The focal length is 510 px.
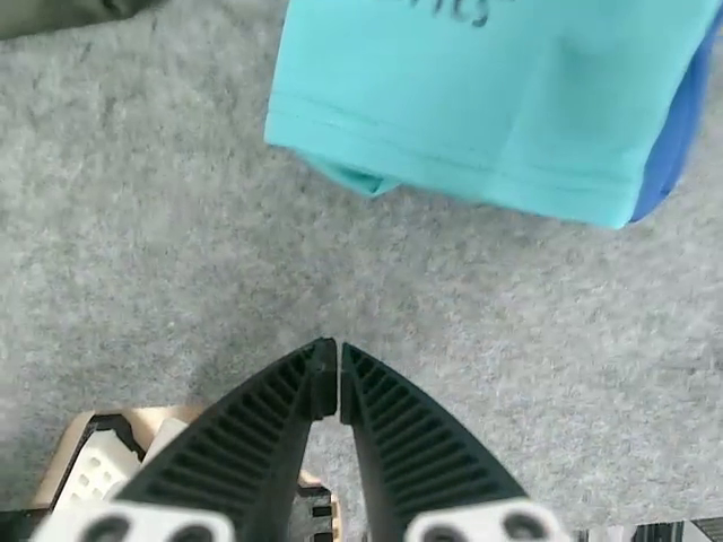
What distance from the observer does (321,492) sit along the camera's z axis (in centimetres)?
26.9

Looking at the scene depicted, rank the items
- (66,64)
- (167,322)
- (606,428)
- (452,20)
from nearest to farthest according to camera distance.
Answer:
(452,20)
(66,64)
(167,322)
(606,428)

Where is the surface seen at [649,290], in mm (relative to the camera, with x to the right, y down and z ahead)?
(139, 10, 257)

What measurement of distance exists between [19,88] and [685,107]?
0.26 metres

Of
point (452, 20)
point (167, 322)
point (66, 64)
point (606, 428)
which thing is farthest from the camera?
point (606, 428)

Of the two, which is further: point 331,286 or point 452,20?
point 331,286

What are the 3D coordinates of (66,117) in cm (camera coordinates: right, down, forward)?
(-12.5, -6.3, 20.8)

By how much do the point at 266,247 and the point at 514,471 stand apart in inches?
7.12

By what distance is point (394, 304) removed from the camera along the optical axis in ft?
0.80

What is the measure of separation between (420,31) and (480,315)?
0.13m

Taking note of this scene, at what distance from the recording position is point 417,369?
0.839ft

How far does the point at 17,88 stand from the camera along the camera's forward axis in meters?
0.20

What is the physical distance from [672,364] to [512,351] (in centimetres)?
8.9

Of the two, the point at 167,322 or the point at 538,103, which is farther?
the point at 167,322

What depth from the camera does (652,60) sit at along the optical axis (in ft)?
0.58

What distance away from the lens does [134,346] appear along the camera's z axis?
9.34 inches

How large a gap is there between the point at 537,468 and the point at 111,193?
0.832 ft

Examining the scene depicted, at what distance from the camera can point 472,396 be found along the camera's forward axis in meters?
0.26

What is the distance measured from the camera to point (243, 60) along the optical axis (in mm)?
209

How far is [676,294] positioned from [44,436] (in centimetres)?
31.9

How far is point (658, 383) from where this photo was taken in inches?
10.72

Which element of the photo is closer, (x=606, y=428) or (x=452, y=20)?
(x=452, y=20)

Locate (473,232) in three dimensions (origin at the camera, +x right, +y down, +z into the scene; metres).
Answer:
(0.048, -0.019, 0.239)
